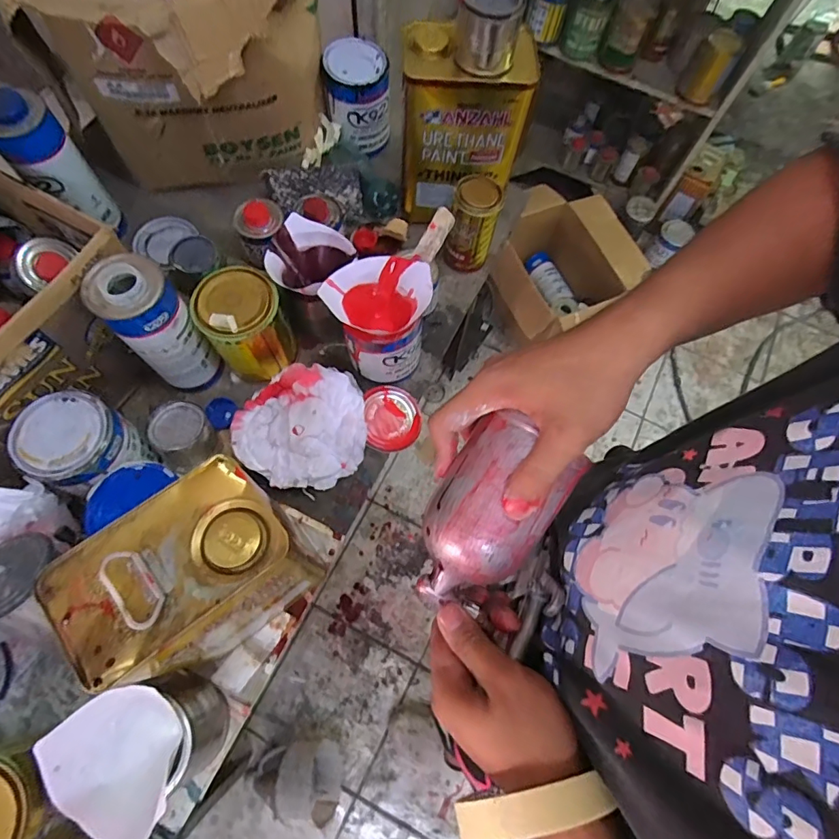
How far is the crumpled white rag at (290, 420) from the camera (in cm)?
64.9
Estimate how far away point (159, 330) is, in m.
0.571
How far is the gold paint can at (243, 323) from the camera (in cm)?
65.0
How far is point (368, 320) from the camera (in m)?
0.585
